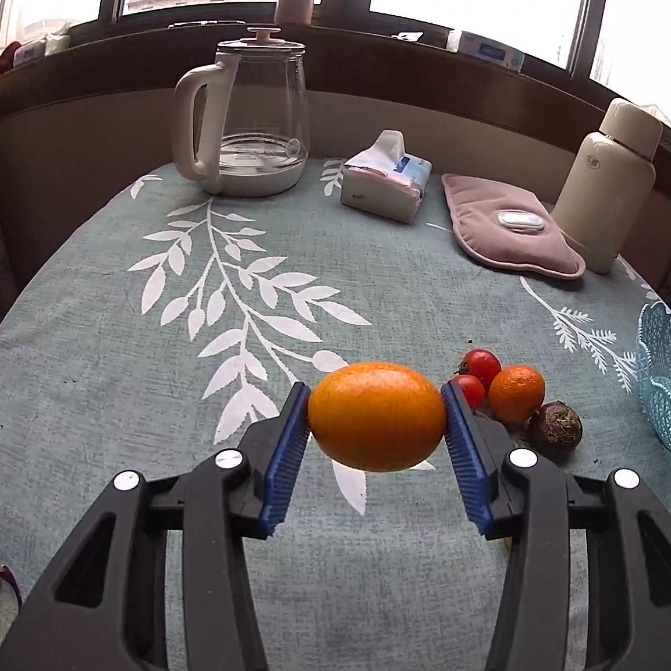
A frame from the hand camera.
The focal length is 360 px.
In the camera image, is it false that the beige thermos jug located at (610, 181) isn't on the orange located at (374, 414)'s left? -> no
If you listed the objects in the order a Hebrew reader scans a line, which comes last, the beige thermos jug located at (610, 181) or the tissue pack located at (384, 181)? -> the tissue pack
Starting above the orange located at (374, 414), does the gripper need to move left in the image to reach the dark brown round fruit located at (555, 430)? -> no
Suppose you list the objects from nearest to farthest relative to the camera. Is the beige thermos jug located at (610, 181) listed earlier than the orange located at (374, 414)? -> no
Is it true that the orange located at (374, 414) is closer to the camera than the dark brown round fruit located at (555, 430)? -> yes
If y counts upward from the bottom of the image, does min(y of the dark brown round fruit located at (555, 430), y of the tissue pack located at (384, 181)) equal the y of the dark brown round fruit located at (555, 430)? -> yes
